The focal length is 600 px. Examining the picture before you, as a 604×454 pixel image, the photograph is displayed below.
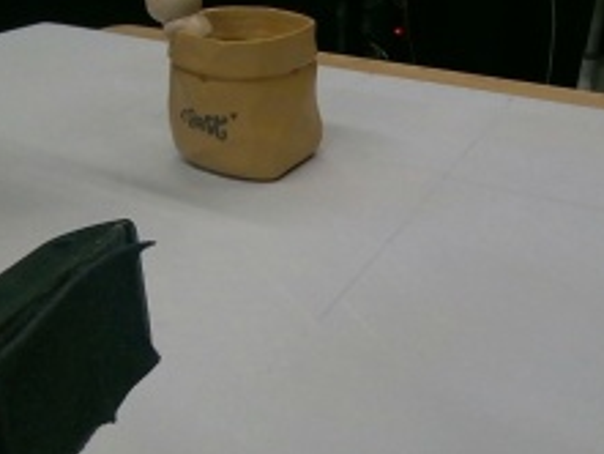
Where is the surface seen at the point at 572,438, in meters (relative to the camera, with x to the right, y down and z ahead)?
(0.082, 0.064, 0.170)

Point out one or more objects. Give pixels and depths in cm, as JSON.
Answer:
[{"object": "cup", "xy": [241, 94], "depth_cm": 30.3}]

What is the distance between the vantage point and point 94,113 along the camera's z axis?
0.433 metres

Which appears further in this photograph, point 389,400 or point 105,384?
point 389,400

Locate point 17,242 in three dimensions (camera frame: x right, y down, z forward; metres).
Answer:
(-0.129, 0.007, 0.293)

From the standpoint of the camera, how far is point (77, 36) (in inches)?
24.24

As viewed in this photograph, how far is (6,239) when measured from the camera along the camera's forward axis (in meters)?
0.295

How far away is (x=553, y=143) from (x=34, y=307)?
0.344 meters

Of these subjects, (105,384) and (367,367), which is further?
(367,367)

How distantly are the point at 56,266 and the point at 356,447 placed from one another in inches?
4.93

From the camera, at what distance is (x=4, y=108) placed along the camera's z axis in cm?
45.0

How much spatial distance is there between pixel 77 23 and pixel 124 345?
1.641m

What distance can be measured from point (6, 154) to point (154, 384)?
0.764 feet

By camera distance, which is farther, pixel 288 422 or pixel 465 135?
pixel 465 135

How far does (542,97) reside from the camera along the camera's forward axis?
48.0 cm

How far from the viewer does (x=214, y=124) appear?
0.316 meters

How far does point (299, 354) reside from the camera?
0.214 metres

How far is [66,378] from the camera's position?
7.5 centimetres
